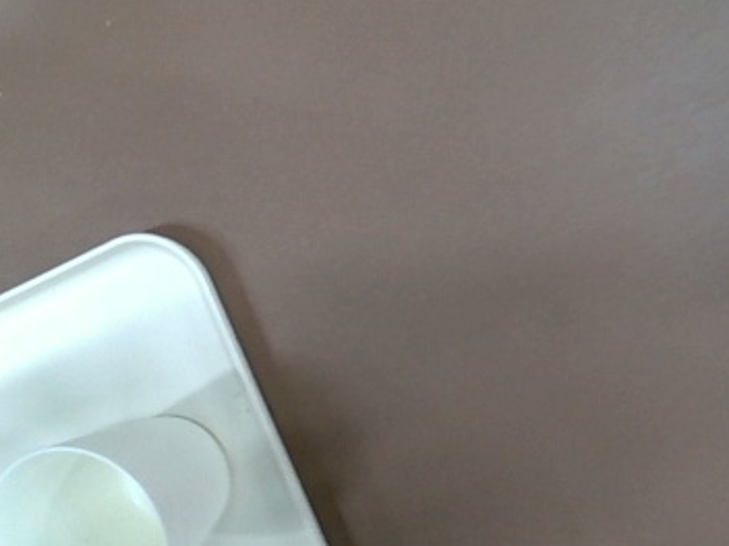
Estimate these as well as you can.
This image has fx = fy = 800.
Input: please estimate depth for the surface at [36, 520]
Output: 0.325 metres
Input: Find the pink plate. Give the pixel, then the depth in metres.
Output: I don't see the pink plate anywhere in the frame.
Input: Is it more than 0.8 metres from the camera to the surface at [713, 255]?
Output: No
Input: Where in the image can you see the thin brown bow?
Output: This image doesn't seem to have a thin brown bow in it.
